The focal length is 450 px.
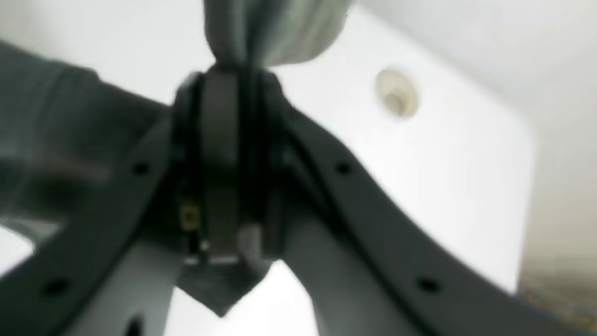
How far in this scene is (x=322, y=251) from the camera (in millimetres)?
82

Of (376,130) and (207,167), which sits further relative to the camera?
(376,130)

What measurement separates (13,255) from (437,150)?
466 millimetres

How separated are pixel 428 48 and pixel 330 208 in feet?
1.855

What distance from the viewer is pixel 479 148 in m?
0.604

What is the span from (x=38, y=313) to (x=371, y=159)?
48.3cm

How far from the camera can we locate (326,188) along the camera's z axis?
81 mm

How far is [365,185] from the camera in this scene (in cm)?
8.2

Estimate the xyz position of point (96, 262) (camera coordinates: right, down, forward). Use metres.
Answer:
(-0.028, 0.013, 0.060)

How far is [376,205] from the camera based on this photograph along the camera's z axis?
0.077 metres

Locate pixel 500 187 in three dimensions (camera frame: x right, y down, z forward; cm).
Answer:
(25.2, 2.2, 60.9)

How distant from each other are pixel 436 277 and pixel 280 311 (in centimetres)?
39.7

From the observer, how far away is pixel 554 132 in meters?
0.706

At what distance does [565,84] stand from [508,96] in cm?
6.7

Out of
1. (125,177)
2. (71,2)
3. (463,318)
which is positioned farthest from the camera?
(71,2)

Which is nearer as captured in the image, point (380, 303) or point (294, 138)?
point (380, 303)

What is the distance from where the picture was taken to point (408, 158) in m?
0.546

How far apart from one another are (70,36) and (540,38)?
20.66 inches

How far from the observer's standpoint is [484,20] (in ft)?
1.809

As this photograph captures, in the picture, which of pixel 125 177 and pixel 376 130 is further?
pixel 376 130

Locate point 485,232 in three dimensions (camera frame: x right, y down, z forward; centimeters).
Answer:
(22.2, 7.6, 58.3)

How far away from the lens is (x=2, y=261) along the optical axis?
0.335 metres

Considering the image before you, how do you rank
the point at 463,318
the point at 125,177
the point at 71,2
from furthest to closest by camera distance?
the point at 71,2
the point at 125,177
the point at 463,318
